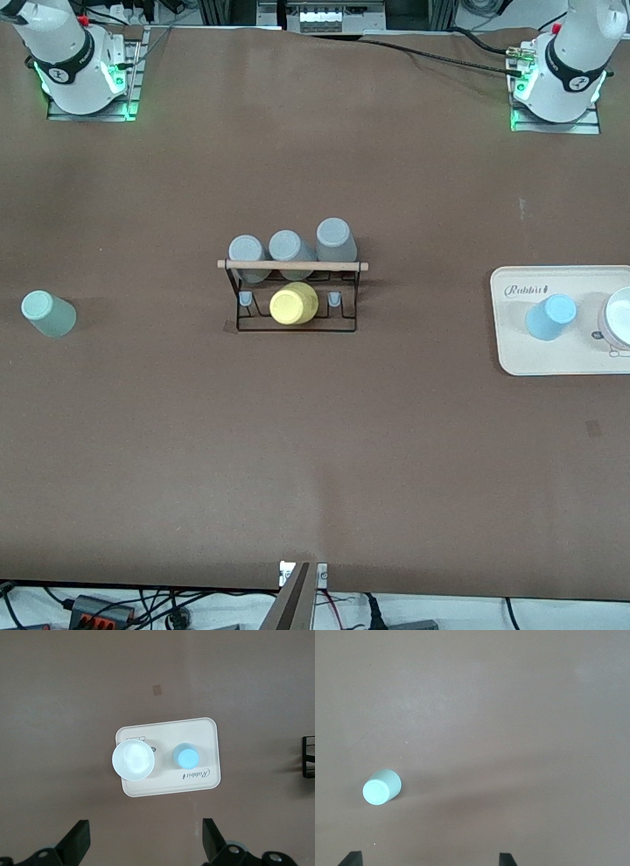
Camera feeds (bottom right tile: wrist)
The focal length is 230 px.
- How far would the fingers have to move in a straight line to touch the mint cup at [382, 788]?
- 13.4 inches
